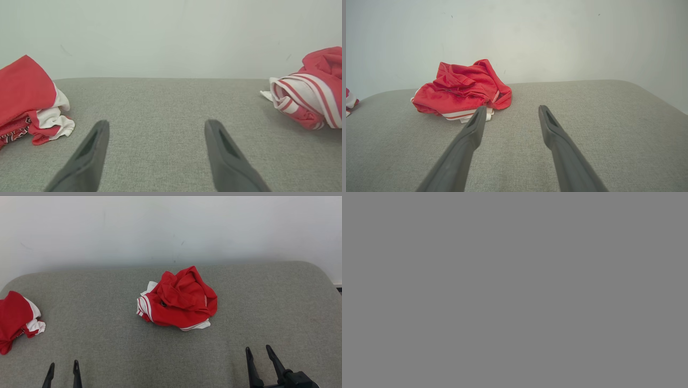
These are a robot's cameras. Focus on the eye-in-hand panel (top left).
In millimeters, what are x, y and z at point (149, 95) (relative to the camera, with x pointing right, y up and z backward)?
(-37, 1, -392)

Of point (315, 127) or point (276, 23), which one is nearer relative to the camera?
point (315, 127)

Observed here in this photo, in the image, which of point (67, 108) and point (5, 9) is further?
point (5, 9)

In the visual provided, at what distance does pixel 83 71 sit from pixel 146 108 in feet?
1.192

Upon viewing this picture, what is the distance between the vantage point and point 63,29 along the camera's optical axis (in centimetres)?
59.6

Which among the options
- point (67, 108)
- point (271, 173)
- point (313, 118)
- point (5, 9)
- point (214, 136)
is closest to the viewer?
point (214, 136)

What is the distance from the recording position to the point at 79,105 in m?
0.363

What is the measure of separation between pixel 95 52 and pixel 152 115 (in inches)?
14.40

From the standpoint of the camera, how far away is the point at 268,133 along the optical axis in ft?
0.952

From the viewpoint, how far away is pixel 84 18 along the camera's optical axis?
586 mm

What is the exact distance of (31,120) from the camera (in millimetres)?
271

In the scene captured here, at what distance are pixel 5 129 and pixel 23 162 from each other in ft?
0.146

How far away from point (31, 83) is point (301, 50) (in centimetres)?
60.3

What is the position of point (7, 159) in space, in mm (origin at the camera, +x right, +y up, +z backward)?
(-195, -75, -256)

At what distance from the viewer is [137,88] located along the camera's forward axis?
1.382 feet

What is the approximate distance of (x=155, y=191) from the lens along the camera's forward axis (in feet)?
0.709

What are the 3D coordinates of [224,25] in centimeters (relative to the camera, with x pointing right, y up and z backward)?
(12.5, 16.8, -59.0)

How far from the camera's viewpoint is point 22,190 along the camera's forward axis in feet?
0.711

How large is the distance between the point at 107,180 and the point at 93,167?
16.2 cm

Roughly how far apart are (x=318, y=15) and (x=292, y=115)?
1.339 feet

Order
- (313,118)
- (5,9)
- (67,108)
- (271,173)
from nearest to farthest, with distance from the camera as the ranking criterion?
(271,173) → (313,118) → (67,108) → (5,9)

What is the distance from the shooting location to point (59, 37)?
602 mm
